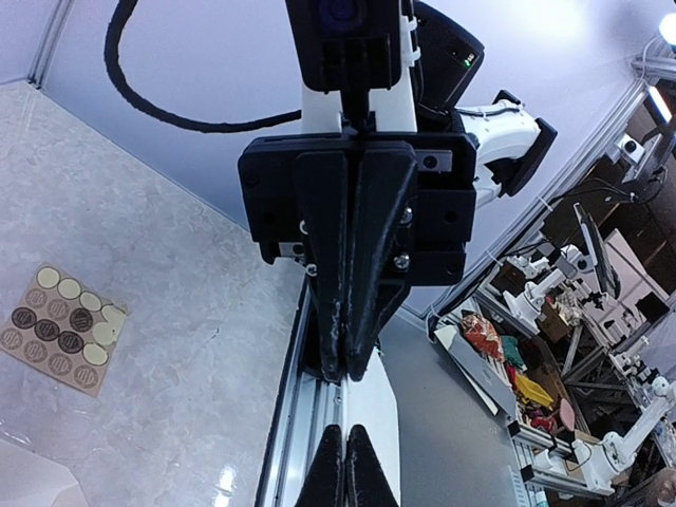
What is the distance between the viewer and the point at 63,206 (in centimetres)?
39.7

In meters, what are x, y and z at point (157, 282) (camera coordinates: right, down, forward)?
(-0.224, 0.035, 0.425)

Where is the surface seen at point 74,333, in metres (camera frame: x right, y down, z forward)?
(-0.262, 0.078, 0.299)

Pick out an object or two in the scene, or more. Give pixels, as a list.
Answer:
- sheet (375,413)

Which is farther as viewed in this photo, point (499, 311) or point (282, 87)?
point (499, 311)

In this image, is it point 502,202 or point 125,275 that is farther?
point 502,202

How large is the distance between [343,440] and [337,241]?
0.194ft

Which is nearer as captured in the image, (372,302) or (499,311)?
(372,302)

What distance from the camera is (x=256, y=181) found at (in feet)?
0.487

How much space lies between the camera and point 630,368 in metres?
2.309

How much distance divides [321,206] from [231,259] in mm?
459

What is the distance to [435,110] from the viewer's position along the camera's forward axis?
0.207m

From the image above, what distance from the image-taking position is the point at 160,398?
1.046 feet

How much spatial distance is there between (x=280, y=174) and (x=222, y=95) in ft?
1.796

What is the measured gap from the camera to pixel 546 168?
2.063 feet

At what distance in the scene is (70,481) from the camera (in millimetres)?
203

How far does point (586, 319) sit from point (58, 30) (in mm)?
4191

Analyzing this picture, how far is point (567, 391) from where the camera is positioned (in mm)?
2948
